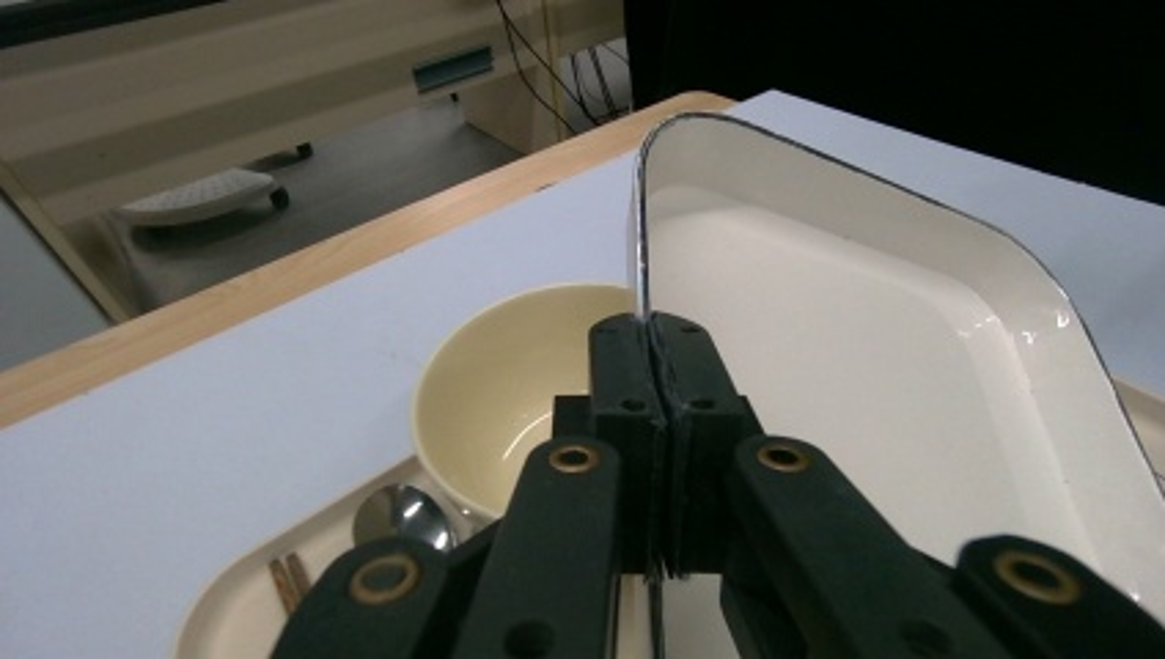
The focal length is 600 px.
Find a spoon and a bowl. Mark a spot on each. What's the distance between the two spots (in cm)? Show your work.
Spoon: at (399, 514), depth ≈ 23.9 cm
Bowl: at (506, 363), depth ≈ 26.9 cm
Offset across the image ≈ 7.1 cm
Depth offset = 26.9 − 23.9 = 3.0 cm
Distance = √(offset across the image² + depth offset²) = √(7.1² + 3.0²) = 7.7 cm
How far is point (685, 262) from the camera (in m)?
0.188
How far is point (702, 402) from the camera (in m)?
0.082
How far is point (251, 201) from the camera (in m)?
1.660
